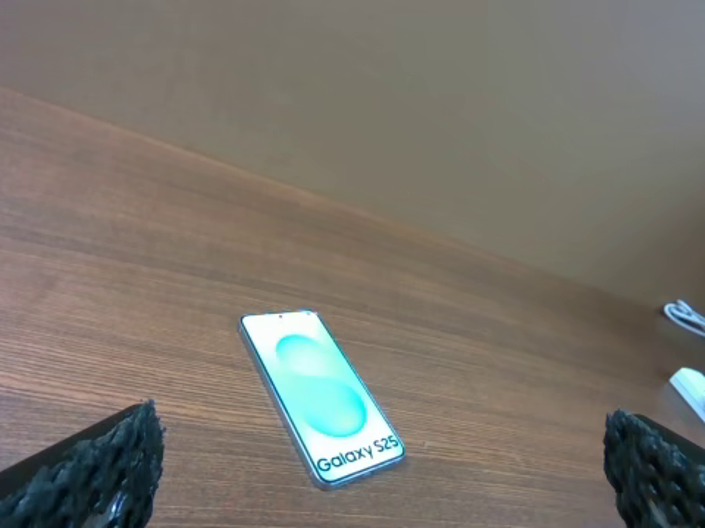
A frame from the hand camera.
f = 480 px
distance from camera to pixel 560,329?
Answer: 59.2 centimeters from the camera.
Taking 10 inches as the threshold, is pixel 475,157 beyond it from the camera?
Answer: yep
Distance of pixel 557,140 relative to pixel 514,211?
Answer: roughly 11.6 centimeters
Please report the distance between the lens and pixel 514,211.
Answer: The depth is 68.1 centimeters.
